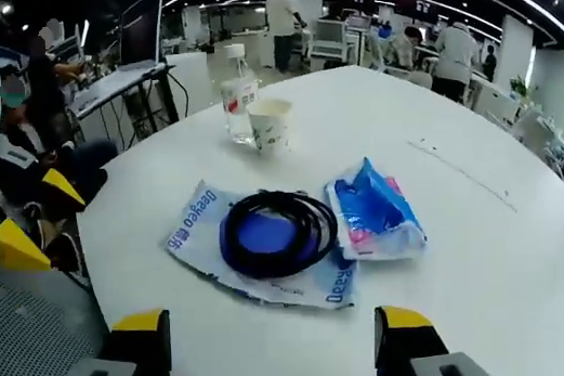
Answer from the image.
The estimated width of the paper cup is 5.2 cm.
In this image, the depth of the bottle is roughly 31.0 cm.
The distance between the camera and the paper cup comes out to 28.9 cm.
